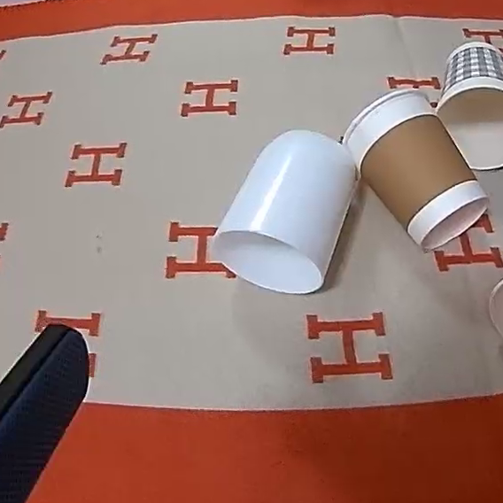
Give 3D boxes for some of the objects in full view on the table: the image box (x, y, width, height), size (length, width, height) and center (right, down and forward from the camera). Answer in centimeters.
1. white plastic cup: [211, 130, 147, 164]; [8.6, 6.7, 5.4]; [2.6, -2.4, 33.4] cm
2. brown paper cup: [344, 89, 145, 162]; [8.7, 5.2, 6.9]; [10.1, -4.1, 32.9] cm

